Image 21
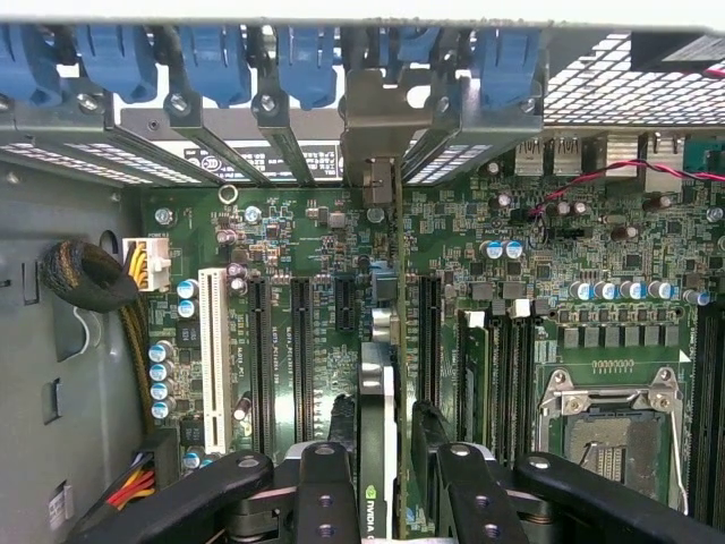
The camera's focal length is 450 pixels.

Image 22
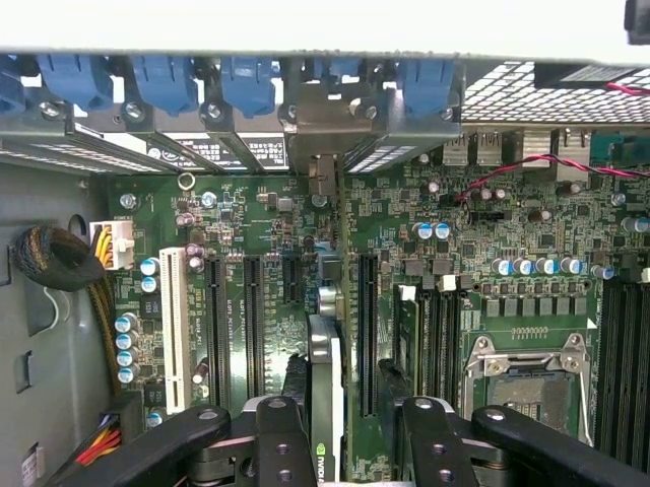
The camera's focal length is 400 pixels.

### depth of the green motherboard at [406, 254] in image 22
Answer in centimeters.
22.0 centimetres

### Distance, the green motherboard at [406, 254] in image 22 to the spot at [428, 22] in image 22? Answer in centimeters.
16.3 centimetres

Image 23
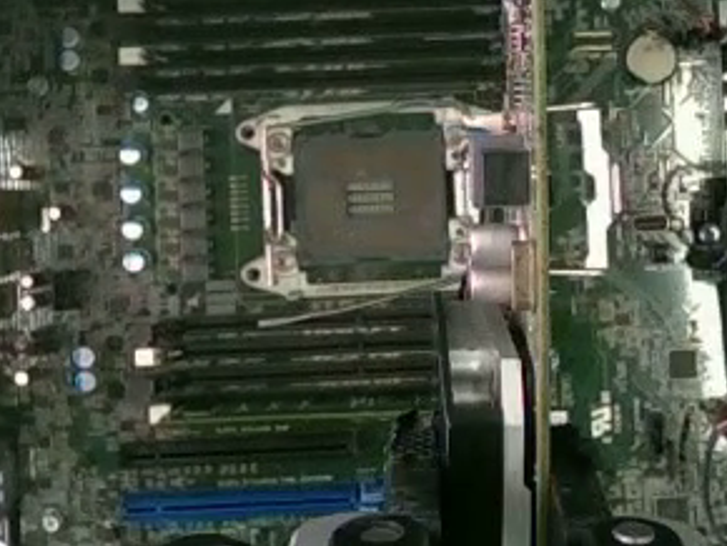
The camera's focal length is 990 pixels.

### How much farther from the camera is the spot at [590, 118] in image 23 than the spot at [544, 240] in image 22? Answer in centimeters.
11.5 centimetres

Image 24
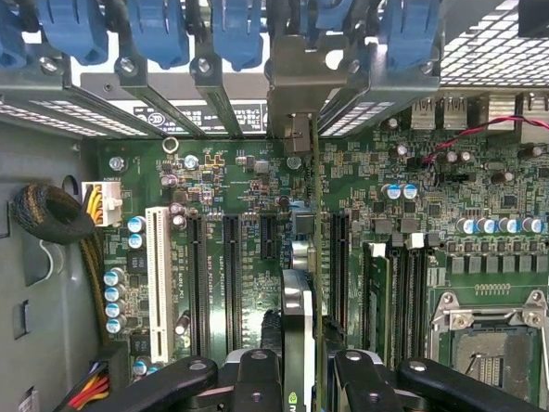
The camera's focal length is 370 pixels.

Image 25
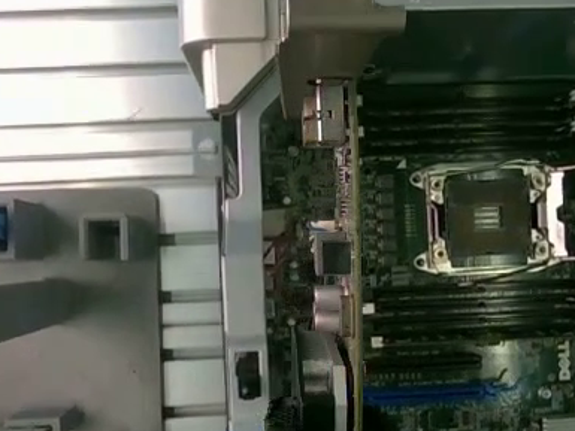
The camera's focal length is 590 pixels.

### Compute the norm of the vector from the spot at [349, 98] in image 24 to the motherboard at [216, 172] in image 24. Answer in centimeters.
11.2 centimetres

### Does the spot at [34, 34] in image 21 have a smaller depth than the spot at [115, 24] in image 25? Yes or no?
Yes

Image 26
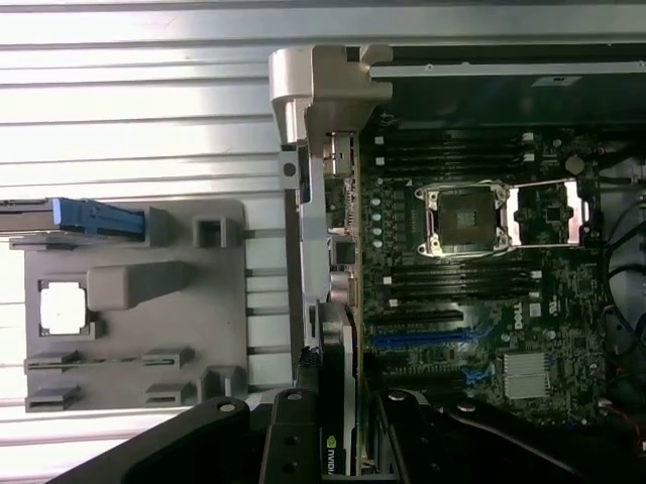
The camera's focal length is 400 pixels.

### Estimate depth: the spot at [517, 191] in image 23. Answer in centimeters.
15.0 centimetres

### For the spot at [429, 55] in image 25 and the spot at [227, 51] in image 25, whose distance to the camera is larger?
The spot at [429, 55] in image 25

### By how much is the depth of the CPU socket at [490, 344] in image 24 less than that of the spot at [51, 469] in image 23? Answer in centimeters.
18.9 centimetres

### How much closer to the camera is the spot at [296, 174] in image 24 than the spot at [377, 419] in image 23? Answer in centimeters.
18.7 centimetres

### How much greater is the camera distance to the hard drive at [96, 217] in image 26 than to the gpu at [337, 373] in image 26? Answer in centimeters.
14.4 centimetres

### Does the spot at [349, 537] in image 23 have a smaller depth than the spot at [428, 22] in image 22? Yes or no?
No

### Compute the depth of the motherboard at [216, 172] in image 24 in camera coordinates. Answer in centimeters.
20.9 centimetres

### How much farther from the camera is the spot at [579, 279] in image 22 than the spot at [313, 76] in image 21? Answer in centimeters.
13.7 centimetres

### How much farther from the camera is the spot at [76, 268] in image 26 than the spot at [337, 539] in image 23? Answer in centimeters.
28.6 centimetres

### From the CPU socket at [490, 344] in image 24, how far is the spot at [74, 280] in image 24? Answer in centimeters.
24.4 centimetres

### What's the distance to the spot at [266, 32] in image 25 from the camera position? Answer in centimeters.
24.9 centimetres

